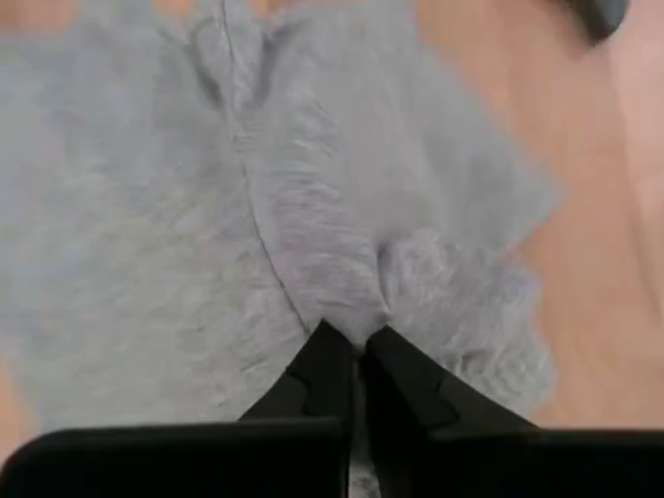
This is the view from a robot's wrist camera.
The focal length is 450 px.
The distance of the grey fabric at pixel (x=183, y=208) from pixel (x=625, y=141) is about 172 mm.
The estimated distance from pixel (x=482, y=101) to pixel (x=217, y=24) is 102 mm.
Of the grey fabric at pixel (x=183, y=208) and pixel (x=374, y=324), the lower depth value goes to pixel (x=374, y=324).
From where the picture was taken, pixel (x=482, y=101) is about 175 mm away.
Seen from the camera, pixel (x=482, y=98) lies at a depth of 176 mm.
